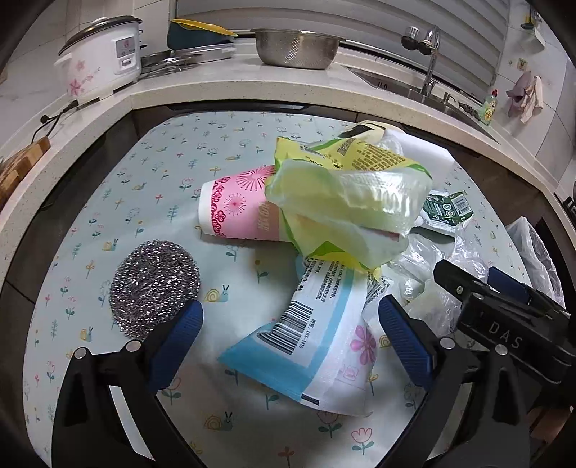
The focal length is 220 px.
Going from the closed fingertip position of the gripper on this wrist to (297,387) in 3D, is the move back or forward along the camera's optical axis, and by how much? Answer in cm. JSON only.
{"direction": "back", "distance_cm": 4.1}

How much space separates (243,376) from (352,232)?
4.60 inches

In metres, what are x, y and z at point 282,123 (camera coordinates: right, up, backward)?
(-0.011, 0.202, -0.371)

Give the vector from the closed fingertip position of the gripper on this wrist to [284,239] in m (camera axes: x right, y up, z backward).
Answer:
(-0.004, 0.030, -0.049)

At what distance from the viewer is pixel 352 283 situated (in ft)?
0.409

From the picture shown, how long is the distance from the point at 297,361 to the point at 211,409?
3.14 inches

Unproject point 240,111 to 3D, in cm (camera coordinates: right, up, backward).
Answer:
(-9.8, 24.7, -39.3)

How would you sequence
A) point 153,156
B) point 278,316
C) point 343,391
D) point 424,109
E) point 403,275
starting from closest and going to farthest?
1. point 343,391
2. point 278,316
3. point 403,275
4. point 153,156
5. point 424,109

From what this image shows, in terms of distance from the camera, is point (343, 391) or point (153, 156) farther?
point (153, 156)

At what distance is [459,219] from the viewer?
202mm

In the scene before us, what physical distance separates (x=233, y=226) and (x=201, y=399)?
134mm

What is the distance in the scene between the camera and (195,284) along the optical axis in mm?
135

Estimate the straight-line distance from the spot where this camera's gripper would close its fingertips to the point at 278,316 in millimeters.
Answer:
37

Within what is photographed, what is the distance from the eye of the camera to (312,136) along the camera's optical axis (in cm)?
34.3

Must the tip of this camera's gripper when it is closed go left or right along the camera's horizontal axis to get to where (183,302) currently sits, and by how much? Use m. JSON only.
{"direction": "left", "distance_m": 0.065}

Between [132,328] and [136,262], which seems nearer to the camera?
[132,328]

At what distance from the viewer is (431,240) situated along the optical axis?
0.217 meters

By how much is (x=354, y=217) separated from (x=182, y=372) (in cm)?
14.8

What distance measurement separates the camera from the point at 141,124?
1.274 ft

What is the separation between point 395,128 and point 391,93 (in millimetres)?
205

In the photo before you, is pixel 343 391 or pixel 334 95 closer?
pixel 343 391

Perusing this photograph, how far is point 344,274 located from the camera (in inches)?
5.06

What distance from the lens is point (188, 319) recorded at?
0.091 m

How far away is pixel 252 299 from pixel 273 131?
0.284 m

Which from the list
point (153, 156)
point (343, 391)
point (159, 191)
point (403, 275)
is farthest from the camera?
point (153, 156)

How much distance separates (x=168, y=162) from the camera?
0.905 feet

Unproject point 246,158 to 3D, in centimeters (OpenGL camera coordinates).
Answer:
(-5.7, 10.2, -28.4)
